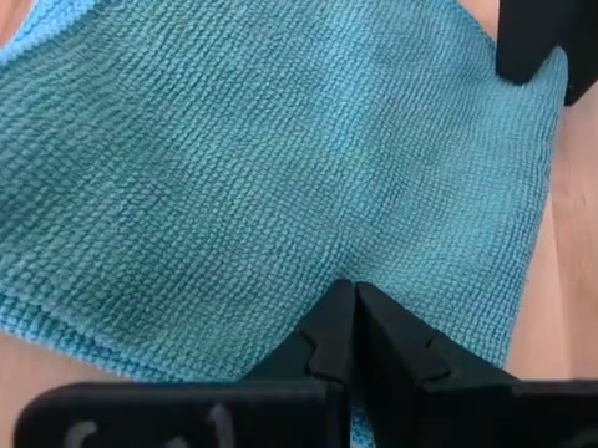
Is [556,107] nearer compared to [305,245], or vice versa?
[305,245]

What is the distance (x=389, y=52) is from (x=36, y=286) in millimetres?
115

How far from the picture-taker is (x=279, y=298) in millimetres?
98

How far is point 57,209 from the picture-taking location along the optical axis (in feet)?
0.279

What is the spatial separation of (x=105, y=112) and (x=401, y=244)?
0.082 m

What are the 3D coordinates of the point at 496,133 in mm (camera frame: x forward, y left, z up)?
(132, -66, 30)

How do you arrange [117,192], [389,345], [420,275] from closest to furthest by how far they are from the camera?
1. [389,345]
2. [117,192]
3. [420,275]

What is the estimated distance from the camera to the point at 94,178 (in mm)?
89

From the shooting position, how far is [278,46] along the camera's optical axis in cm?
11.6

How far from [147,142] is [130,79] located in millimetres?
17

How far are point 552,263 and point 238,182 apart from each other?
114mm

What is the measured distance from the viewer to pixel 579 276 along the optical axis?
14.1 centimetres

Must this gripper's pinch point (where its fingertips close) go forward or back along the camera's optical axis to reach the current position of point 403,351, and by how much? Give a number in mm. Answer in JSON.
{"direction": "back", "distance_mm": 43}

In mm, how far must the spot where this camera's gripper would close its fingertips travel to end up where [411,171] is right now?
43

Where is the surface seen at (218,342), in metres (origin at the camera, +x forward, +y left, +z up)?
(0.091, 0.018, -0.027)

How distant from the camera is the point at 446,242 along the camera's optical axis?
116 mm

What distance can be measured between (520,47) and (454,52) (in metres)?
0.021

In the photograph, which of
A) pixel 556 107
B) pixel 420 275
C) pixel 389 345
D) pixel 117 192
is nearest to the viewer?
pixel 389 345

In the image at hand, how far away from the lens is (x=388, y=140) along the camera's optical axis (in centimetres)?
12.0

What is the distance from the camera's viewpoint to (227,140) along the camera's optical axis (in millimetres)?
104

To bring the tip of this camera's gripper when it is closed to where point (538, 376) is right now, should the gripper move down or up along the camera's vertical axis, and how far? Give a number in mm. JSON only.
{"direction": "down", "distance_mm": 29}

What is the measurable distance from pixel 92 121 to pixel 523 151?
0.127m

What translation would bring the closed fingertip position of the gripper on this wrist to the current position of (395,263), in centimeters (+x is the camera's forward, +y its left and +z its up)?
(0.3, -1.2, 0.9)

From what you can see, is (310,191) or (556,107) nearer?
(310,191)

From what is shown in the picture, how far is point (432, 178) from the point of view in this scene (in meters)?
0.123

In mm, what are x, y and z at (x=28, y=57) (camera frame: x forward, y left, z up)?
(90, 59, 36)
